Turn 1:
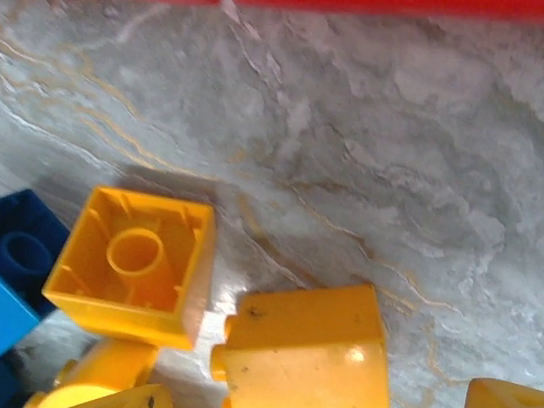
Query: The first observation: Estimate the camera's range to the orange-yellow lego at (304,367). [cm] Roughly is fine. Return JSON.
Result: {"estimate_cm": 10}
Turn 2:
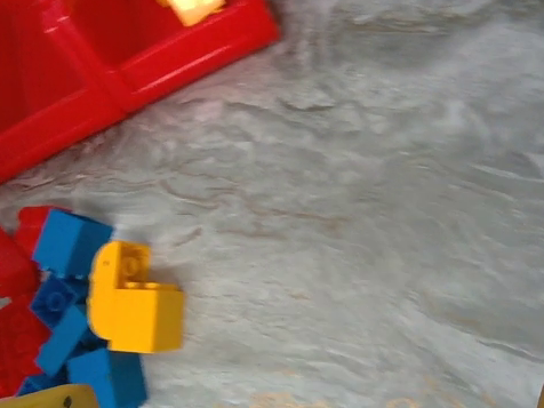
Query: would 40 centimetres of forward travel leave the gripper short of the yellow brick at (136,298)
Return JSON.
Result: {"estimate": false}
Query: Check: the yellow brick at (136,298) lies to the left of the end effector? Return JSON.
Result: {"estimate": true}
